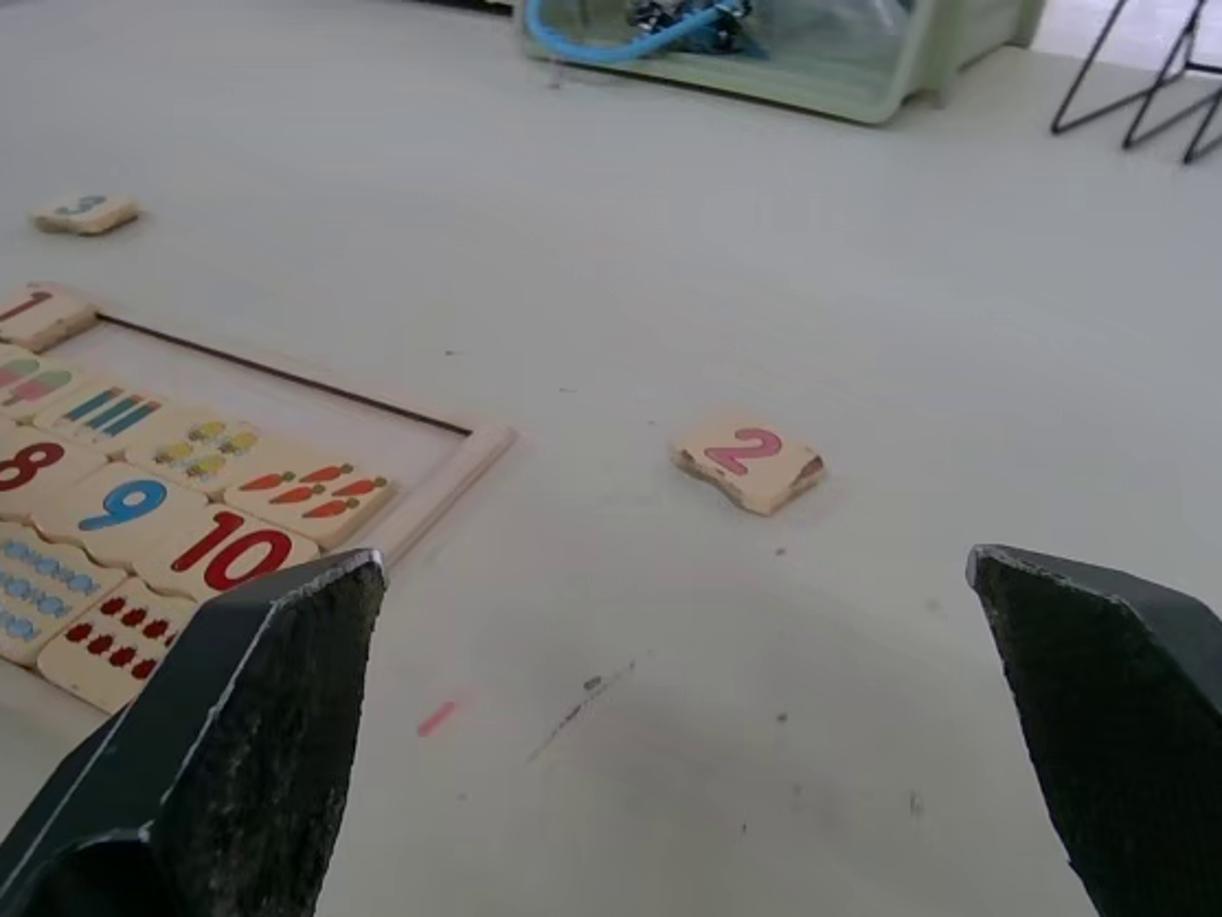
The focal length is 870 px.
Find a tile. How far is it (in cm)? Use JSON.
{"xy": [108, 652], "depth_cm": 17.6}
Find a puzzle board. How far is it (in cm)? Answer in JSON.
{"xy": [75, 503], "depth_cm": 21.2}
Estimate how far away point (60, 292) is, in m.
0.29
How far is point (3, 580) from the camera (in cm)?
19.2
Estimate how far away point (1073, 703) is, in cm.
8.2
